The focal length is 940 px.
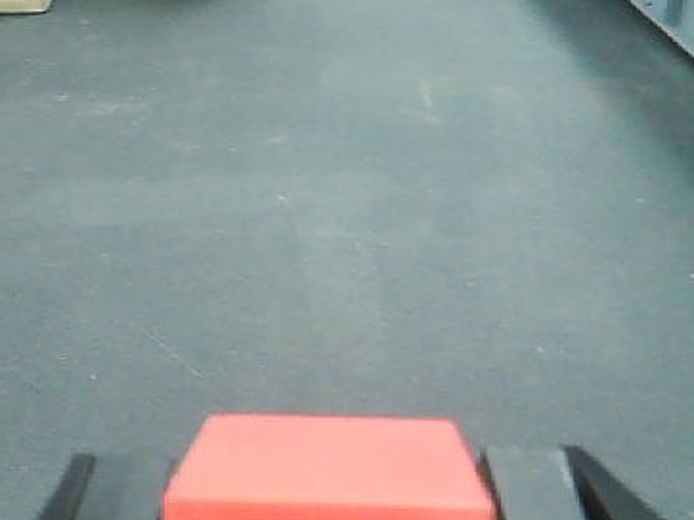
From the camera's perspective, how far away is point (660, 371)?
1.784 ft

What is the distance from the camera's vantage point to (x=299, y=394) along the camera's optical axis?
1.728ft

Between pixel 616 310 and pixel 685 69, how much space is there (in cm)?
39.0

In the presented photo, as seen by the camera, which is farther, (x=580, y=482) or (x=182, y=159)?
(x=182, y=159)

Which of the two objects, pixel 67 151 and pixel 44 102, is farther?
pixel 44 102

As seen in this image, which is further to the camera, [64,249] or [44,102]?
[44,102]

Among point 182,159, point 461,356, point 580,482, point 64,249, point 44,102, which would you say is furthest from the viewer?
point 44,102

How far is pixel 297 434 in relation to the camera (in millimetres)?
118

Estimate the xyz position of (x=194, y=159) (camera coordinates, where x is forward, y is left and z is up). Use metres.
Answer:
(0.757, 0.124, 0.081)

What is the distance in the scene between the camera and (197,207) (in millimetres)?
696

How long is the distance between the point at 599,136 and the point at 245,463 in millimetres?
724

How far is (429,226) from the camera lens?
674 mm

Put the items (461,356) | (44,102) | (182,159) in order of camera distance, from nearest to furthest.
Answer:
(461,356), (182,159), (44,102)

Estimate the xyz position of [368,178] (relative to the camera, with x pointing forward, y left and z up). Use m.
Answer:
(0.730, -0.016, 0.063)

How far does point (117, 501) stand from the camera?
0.314 feet

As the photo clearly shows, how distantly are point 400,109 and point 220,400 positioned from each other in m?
0.39

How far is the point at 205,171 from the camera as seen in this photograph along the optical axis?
74.0 cm

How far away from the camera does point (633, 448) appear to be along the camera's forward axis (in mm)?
495

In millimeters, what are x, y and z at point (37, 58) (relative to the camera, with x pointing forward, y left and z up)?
(928, 308, 201)

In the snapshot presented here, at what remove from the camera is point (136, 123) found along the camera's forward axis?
0.81 meters

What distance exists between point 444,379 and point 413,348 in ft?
0.10

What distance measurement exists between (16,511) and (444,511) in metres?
0.41

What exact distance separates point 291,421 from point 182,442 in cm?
38.6
